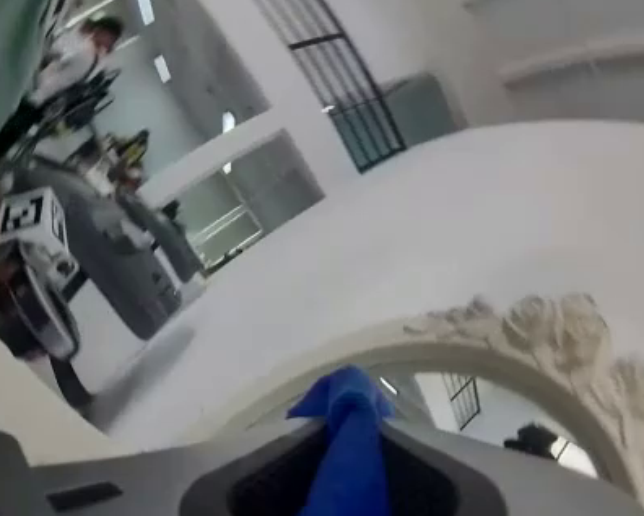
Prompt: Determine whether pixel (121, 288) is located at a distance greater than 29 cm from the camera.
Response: yep

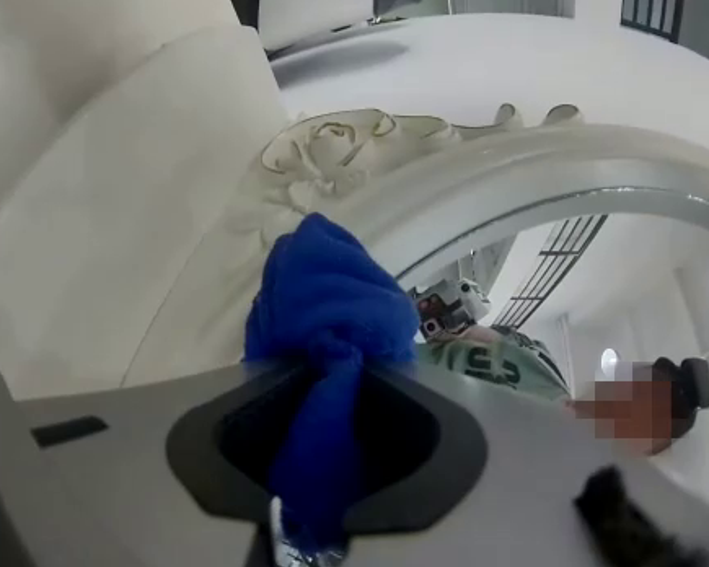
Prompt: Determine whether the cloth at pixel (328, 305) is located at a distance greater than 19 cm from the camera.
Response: nope

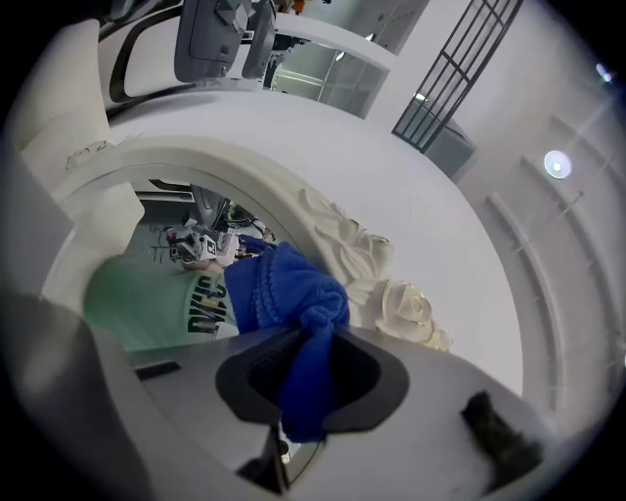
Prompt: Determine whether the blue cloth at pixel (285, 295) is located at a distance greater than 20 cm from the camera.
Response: nope

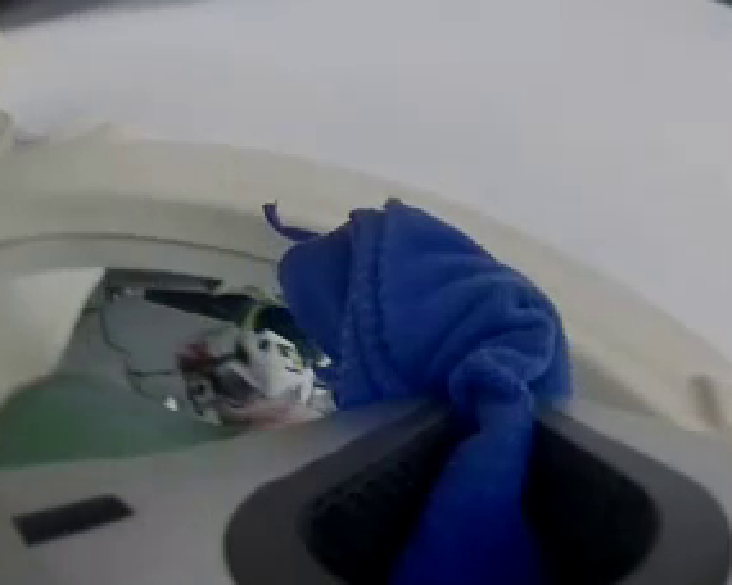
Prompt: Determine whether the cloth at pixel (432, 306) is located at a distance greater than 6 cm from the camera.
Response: yep

